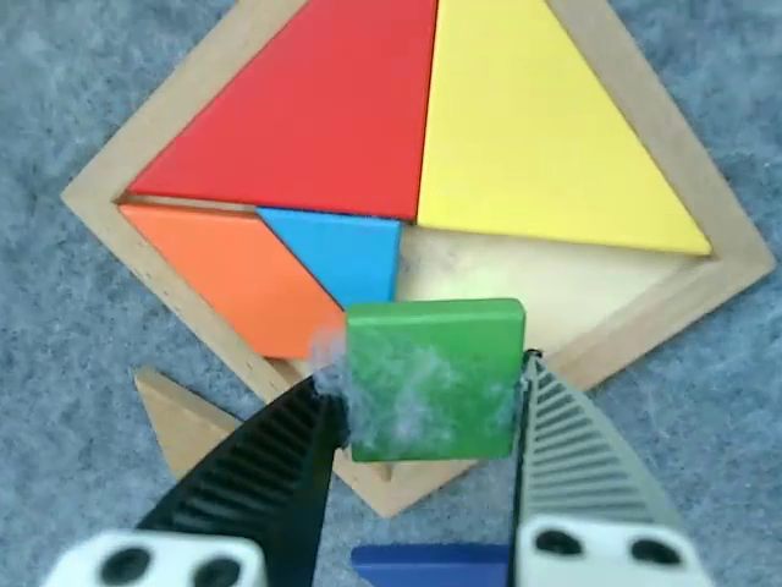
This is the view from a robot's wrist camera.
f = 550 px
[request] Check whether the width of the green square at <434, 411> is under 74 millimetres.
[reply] Yep
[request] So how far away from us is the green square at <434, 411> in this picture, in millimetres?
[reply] 118 millimetres
